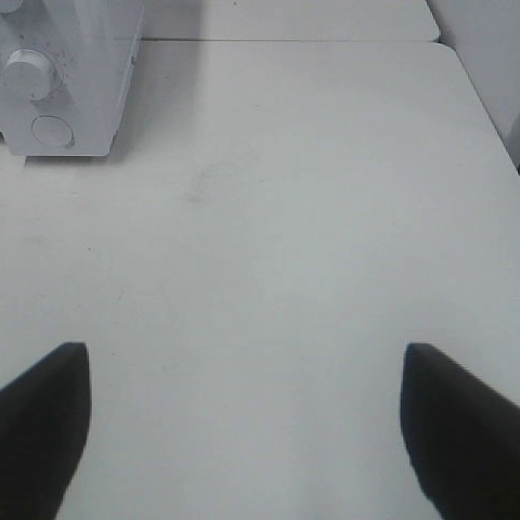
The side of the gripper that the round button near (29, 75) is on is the left.
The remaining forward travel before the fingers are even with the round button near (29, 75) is 35.1 cm.
